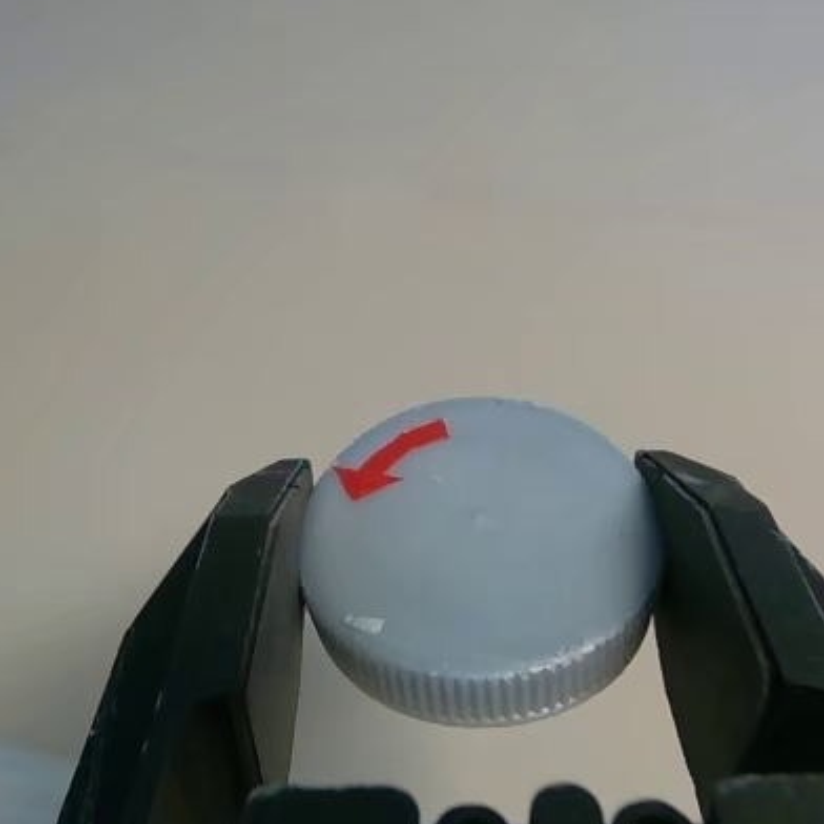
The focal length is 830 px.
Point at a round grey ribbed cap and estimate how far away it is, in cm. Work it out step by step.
Pixel: (484, 562)
Edge pixels: (301, 561), (661, 561)
Apparent size = 661 - 301 = 360 px
Physical size: about 4.7 cm
Distance from the camera = focal length * physical size / apparent size = 830 * 4.7 / 360 = 10.8 cm
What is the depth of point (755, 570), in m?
0.091
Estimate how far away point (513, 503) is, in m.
0.113
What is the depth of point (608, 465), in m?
0.117
